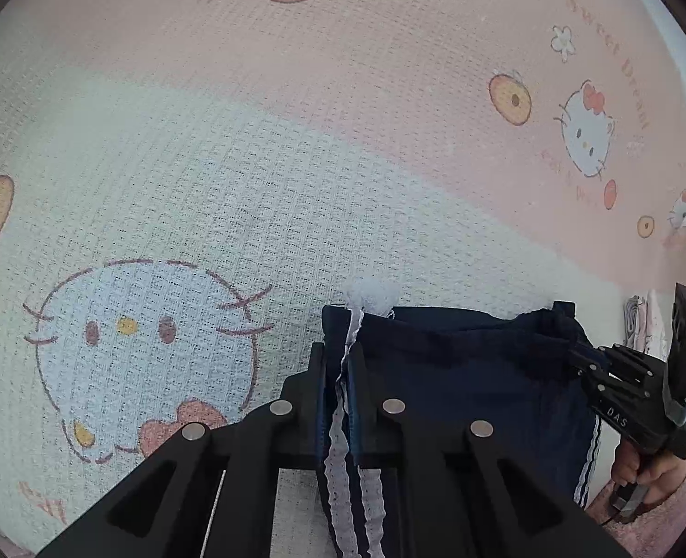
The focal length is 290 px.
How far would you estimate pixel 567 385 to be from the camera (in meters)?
0.180

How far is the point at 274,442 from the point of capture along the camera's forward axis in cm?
6.9

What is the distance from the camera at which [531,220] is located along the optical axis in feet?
0.744

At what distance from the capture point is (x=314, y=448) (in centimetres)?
6.9

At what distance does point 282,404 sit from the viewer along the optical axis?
0.266ft

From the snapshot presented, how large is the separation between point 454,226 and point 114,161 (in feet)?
0.741

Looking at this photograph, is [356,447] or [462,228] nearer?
[356,447]

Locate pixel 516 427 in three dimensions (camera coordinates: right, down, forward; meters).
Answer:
(0.124, 0.106, 0.157)

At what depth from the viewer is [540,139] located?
254 millimetres

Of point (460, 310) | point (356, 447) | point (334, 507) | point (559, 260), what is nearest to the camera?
point (356, 447)

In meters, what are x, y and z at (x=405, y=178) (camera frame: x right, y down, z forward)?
(0.042, -0.067, 0.181)

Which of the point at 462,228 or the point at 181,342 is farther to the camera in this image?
the point at 462,228

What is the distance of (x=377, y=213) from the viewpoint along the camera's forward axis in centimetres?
16.5

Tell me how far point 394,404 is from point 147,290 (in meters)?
0.117

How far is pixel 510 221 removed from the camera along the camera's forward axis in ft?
0.697

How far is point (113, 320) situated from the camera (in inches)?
4.00

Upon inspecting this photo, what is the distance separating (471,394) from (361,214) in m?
0.127

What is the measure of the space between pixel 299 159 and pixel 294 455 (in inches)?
5.95

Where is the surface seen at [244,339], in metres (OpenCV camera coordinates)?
(-0.045, 0.027, 0.122)

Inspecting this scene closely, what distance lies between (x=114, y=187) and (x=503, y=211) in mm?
281

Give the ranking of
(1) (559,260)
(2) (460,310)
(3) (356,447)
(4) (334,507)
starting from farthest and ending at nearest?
1. (1) (559,260)
2. (2) (460,310)
3. (4) (334,507)
4. (3) (356,447)

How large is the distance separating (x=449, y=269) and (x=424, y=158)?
0.085 m

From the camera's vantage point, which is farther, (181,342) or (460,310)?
(460,310)
